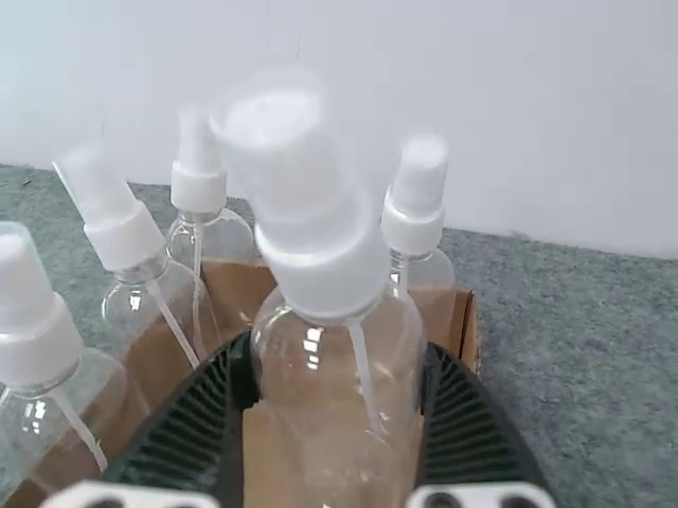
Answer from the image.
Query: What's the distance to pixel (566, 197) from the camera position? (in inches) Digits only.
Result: 16.3
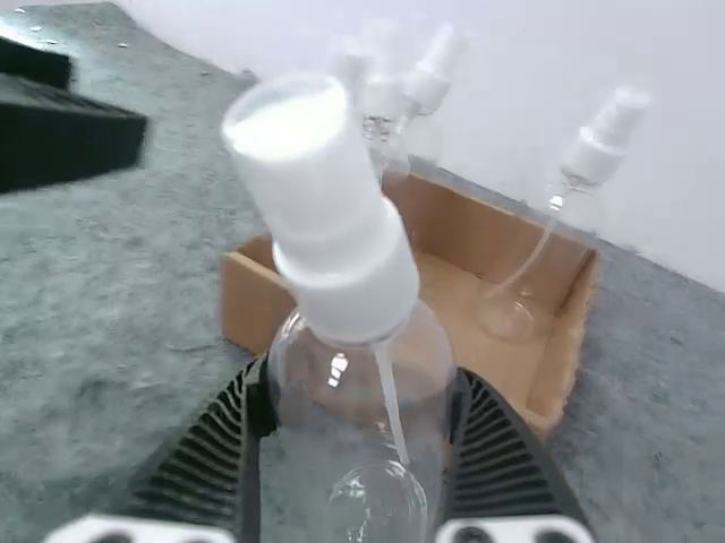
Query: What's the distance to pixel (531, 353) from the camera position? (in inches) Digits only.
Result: 13.6
